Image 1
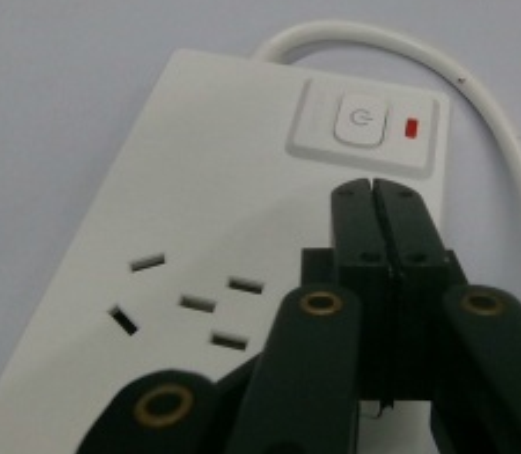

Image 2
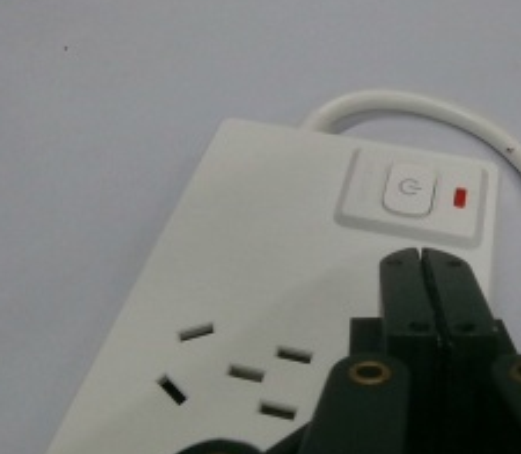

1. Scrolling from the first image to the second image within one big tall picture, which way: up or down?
Up.
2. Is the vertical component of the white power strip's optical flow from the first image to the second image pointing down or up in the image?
Down.
